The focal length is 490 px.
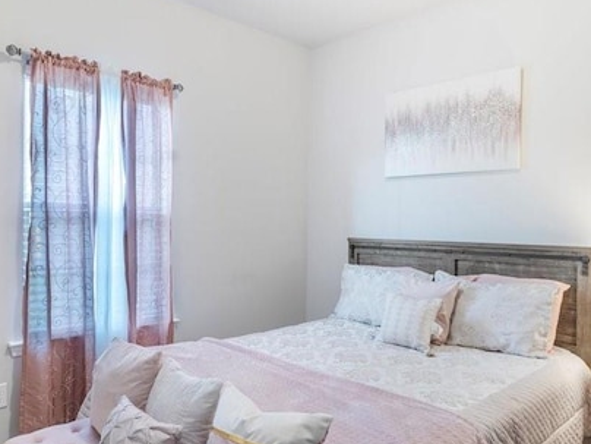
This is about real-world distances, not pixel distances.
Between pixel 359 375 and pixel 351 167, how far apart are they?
80.6 inches

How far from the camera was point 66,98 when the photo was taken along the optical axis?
2.54m

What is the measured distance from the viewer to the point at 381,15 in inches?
140

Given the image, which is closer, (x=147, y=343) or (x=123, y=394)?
(x=123, y=394)

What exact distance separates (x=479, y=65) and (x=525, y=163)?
0.70 metres

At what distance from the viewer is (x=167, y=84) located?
303cm

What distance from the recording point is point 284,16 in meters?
3.53

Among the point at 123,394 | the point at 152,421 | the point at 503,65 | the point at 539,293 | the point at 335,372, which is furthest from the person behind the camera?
the point at 503,65

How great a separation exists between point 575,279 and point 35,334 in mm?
2924

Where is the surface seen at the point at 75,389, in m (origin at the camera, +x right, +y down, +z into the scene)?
(-1.23, 0.93, 2.58)

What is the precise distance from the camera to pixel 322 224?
4.07 meters

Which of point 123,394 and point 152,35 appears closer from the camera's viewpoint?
point 123,394

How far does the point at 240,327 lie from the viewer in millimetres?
3615

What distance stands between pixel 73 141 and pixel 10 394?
139cm

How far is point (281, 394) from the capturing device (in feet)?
6.07

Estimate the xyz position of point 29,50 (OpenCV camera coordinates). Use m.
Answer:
(-1.39, -0.89, 2.48)

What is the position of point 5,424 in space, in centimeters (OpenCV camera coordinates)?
(-154, 107, 241)

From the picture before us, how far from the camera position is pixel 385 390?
6.41ft

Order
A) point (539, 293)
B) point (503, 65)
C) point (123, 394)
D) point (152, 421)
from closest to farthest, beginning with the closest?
point (152, 421) → point (123, 394) → point (539, 293) → point (503, 65)

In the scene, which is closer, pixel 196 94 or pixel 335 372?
pixel 335 372

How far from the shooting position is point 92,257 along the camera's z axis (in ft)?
8.55

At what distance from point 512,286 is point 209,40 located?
2.48 metres

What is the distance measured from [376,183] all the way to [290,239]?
32.6 inches
